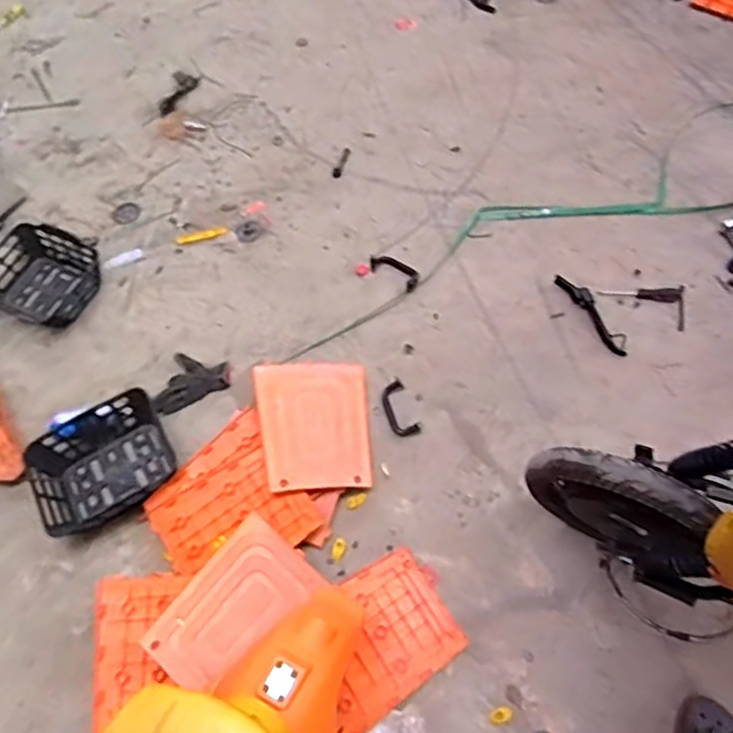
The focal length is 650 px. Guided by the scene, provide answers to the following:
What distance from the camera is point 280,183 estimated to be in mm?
1957

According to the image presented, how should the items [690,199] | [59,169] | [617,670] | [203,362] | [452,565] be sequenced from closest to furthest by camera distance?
[617,670] < [452,565] < [203,362] < [690,199] < [59,169]

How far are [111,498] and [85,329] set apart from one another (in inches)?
20.71

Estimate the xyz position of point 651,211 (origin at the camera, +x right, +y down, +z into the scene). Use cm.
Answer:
(81.7, -44.3, 182.7)

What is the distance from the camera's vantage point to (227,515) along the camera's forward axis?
1410mm

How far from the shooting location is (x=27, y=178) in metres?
2.05

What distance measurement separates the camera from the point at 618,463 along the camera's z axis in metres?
1.07

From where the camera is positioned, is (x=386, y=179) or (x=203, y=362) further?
(x=386, y=179)

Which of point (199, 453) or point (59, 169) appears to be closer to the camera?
point (199, 453)

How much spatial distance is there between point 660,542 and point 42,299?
1680 millimetres

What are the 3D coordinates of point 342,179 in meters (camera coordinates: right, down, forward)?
(-0.073, -0.572, 1.963)

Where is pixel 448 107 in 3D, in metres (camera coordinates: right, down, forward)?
(0.265, -0.837, 2.074)

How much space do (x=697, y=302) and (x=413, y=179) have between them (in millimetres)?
878

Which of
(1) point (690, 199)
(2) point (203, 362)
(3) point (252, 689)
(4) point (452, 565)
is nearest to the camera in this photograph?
(3) point (252, 689)

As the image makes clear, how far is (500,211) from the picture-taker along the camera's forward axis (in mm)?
1861

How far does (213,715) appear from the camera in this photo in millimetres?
800

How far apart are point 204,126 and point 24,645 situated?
5.206 feet

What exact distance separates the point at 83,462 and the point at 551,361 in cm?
116.7

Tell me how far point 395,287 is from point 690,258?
0.80 meters

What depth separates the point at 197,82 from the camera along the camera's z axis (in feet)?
7.33

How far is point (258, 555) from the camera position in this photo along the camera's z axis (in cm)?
131.9

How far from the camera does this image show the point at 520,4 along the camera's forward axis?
7.894 feet

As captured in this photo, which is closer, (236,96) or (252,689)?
(252,689)
